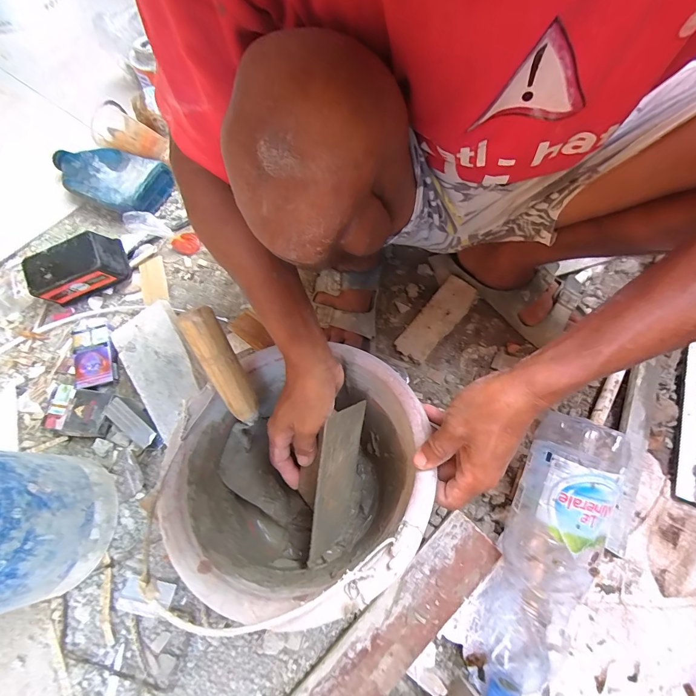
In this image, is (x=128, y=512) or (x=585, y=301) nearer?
(x=128, y=512)

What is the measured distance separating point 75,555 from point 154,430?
16.0 cm

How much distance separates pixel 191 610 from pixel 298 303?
0.395m

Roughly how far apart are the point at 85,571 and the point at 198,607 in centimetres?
15.3

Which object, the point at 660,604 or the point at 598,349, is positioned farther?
the point at 660,604

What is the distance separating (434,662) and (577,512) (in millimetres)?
263

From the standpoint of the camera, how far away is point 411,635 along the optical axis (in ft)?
1.317

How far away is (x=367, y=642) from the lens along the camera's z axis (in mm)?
404

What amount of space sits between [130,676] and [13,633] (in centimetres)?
18.3

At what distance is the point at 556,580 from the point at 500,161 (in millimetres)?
460

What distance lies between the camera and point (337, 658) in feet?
1.324

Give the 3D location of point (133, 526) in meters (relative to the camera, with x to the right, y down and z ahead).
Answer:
(-0.288, 0.240, 0.483)

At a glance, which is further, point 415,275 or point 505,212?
point 415,275

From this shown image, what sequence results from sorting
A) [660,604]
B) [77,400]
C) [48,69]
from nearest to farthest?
[660,604], [77,400], [48,69]

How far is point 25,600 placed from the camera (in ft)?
1.295

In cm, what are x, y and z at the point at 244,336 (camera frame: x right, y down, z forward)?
(-15.7, -1.8, 54.5)

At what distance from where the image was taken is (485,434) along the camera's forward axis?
10.82 inches

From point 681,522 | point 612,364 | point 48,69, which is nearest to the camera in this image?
point 612,364

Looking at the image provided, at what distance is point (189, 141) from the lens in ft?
1.003

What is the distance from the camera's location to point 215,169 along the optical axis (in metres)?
0.318

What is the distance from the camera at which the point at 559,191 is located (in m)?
0.386

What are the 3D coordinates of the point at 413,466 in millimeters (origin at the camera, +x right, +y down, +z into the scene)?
(60, 109, 330)

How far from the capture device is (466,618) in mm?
426
